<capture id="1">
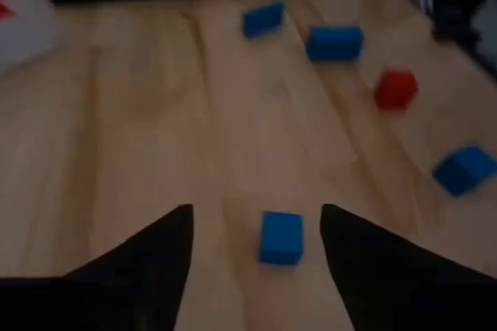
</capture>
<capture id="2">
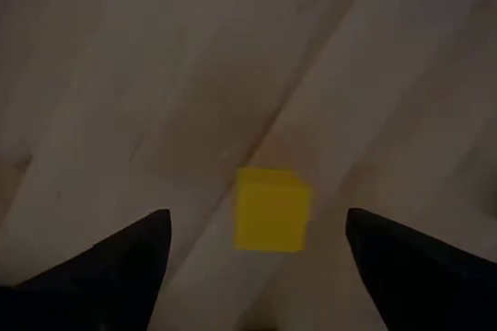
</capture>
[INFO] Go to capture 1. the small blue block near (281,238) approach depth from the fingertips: 8 centimetres.
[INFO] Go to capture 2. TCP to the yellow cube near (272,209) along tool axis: 1 centimetre.
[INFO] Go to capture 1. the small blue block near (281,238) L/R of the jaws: Right.
